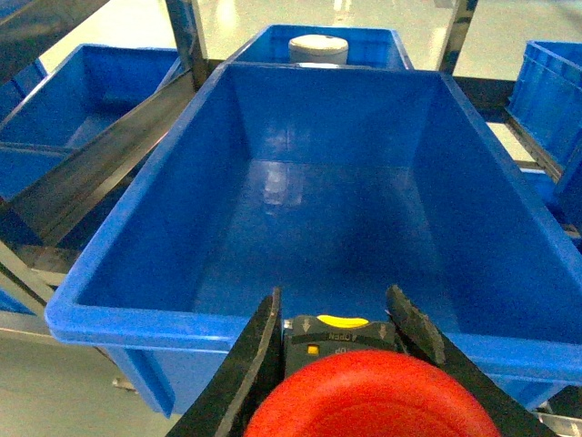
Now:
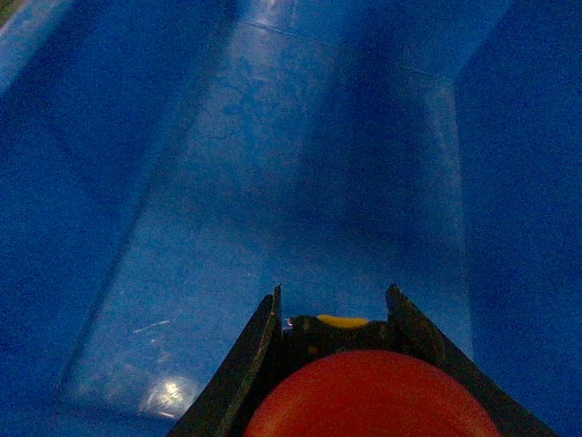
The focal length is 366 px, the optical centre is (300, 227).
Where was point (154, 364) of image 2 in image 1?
hidden
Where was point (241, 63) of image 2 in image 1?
[257, 183]
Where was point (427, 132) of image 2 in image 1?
[398, 203]
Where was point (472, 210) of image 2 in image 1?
[441, 244]
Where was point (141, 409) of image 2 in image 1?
hidden
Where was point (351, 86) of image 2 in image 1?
[336, 184]
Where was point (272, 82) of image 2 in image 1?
[280, 191]
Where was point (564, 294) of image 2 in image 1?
[494, 262]
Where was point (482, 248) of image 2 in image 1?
[452, 265]
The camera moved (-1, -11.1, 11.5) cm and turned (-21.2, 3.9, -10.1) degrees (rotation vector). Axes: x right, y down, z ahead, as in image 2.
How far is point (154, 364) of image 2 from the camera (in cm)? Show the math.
Match in image 1: hidden, so can't triangulate
Estimated depth ≈ 26.4 cm
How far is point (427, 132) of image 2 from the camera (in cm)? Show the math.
Match in image 1: (398, 203)
Lens distortion: small
With the camera's turn undone = (398, 203) rotated by (21.2, -3.9, 10.1) degrees = (395, 77)
Disparity in y = 77 - 132 = -55 px
Pixels from centre = 77 - 227 = -150 px
Depth = (focal length · move down - pixels from centre · move ahead) / disparity = (366 · (-11.1) - (-150) · 11.5) / (-55) = (-4062.6 - (-1725)) / (-55) = -2337.6 / (-55) = 42.5 cm
